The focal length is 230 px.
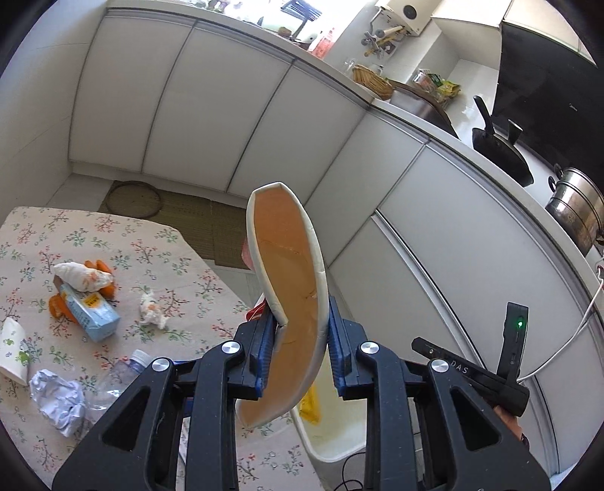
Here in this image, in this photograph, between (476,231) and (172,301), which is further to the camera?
(476,231)

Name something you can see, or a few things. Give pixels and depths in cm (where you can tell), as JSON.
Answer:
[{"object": "bent food tray", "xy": [288, 264], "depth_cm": 11.6}, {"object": "blue carton", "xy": [91, 311]}, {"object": "wok", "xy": [501, 150]}, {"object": "crumpled paper", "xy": [58, 400]}, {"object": "clear plastic bottle", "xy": [120, 374]}, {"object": "white paper cup", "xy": [13, 351]}]

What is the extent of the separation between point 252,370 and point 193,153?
3.090 feet

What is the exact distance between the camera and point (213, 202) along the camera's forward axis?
1024 mm

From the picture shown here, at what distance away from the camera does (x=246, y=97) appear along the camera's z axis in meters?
0.718

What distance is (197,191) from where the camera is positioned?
954 millimetres

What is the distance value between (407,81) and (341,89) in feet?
2.018

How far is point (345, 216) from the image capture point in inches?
36.50

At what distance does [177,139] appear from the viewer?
0.739 m

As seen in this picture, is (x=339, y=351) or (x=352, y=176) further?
(x=352, y=176)

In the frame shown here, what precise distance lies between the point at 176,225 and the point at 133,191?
282 millimetres

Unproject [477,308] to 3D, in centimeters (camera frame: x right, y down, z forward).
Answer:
(44.6, 15.7, 45.2)

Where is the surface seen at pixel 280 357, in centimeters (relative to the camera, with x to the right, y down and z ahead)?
(-1.1, 5.5, 10.8)

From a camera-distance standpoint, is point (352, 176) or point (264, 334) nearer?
point (264, 334)

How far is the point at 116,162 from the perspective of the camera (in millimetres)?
682

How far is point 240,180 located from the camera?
3.191 feet

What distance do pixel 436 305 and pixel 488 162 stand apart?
0.423 meters

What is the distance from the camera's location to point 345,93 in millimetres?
810
